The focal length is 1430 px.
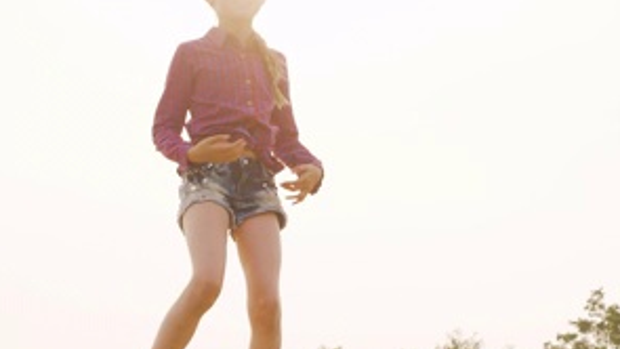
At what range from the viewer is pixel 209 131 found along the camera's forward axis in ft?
17.4

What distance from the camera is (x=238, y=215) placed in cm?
517

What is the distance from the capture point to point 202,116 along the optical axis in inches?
211

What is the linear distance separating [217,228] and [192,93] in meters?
0.63

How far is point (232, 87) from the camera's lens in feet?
17.7

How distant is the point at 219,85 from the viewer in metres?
5.39

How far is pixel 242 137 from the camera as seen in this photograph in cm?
529

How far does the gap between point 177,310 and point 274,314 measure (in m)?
0.43

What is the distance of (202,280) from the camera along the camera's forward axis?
488 cm

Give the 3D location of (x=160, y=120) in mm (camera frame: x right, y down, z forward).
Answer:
(-550, -197, 5369)

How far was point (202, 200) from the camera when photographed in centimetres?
506

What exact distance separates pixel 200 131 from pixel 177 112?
0.13 meters

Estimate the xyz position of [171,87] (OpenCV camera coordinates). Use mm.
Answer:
(-514, -323, 5405)

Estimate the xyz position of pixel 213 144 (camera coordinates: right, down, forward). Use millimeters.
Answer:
(-338, -106, 5071)

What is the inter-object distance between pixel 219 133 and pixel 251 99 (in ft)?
0.70

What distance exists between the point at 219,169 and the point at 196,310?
0.56 metres

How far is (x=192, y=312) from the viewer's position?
4887 millimetres
